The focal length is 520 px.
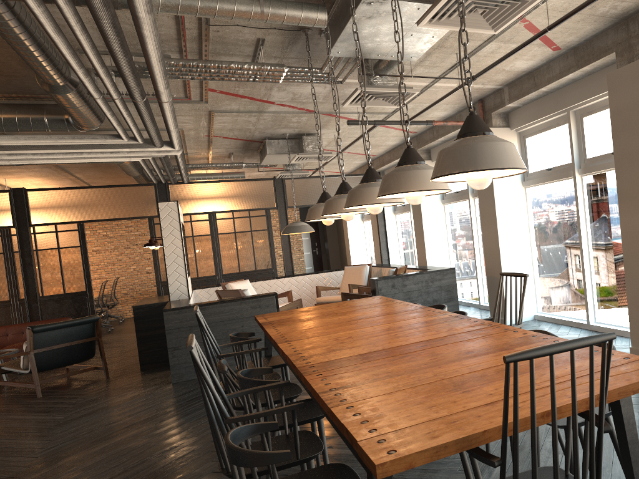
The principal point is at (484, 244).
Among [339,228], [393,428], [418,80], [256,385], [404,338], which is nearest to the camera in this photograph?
[393,428]

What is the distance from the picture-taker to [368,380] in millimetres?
2130

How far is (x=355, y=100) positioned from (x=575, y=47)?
2.30 meters

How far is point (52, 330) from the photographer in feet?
19.4

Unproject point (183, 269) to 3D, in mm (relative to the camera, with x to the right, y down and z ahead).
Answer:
(-3924, 327, 6784)

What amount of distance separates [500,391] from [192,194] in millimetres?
9495

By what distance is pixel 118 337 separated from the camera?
9.69 meters

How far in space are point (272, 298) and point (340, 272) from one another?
149 inches

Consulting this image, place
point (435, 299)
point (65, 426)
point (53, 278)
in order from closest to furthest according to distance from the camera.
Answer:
point (65, 426)
point (435, 299)
point (53, 278)

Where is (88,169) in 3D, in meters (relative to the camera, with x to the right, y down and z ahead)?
(-7.08, -1.34, 9.29)

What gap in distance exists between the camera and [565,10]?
437cm

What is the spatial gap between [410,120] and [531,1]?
3404mm

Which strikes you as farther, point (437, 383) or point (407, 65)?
point (407, 65)

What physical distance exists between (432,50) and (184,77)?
85.5 inches

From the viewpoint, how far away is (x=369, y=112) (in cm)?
720

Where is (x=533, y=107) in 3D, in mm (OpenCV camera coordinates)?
(626, -1743, 6593)

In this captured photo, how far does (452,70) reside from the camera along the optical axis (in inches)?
222

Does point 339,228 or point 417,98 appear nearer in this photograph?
point 417,98

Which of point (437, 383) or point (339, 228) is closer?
point (437, 383)

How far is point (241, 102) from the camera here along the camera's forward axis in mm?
6075

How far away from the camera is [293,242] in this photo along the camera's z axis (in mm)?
14829

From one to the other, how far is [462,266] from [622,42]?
5336 mm

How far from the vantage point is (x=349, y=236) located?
567 inches
